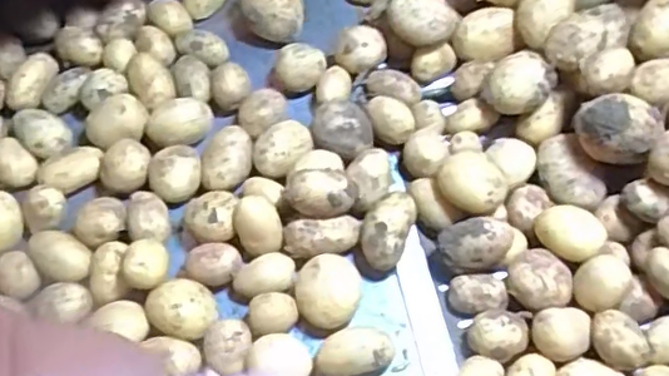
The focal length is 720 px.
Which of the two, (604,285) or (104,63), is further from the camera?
(104,63)

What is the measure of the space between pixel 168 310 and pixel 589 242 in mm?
314

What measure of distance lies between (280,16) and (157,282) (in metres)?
0.27

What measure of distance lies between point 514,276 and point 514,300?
0.69 inches

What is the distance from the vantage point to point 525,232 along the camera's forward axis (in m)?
0.56

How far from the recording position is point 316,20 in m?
0.72

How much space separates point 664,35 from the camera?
561 millimetres

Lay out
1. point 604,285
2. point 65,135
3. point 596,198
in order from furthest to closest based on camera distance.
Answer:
1. point 65,135
2. point 596,198
3. point 604,285

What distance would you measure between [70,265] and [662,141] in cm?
44.9

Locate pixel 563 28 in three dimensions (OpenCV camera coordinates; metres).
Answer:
(0.181, -0.126, 0.566)

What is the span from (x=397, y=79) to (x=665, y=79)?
0.21 meters

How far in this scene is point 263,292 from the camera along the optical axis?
54.6 centimetres

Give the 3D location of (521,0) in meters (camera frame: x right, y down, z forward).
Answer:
(0.161, -0.161, 0.616)

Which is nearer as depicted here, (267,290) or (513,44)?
(267,290)

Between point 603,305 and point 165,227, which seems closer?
point 603,305

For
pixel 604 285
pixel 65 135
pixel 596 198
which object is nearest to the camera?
pixel 604 285

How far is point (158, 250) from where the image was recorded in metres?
0.55

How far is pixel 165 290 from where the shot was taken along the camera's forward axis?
21.17 inches

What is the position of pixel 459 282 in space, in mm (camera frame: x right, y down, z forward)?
(95, 72, 545)

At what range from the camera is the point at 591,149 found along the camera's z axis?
0.54 meters

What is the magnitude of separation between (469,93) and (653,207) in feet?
0.59

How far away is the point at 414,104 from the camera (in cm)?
62.4

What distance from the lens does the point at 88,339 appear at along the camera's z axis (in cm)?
34.3
